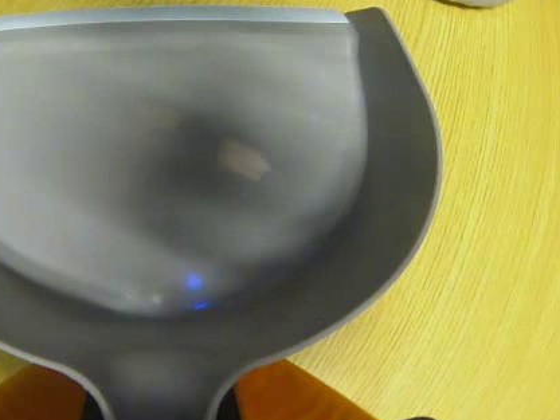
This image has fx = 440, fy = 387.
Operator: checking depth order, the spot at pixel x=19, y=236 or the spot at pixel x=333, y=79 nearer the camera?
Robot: the spot at pixel x=19, y=236
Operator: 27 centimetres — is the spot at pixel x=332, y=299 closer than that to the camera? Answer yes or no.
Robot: Yes
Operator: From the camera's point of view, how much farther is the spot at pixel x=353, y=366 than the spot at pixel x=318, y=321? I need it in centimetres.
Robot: About 5.5 centimetres further away.
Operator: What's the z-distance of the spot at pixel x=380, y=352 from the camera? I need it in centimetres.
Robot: It's 19.1 centimetres away.
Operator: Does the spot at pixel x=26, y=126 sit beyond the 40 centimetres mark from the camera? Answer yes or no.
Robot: No
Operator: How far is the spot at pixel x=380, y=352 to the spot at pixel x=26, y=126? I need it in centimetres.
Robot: Best guess: 19.3 centimetres.
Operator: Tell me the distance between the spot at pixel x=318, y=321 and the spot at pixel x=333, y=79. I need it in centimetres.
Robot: Straight line: 11.5 centimetres.
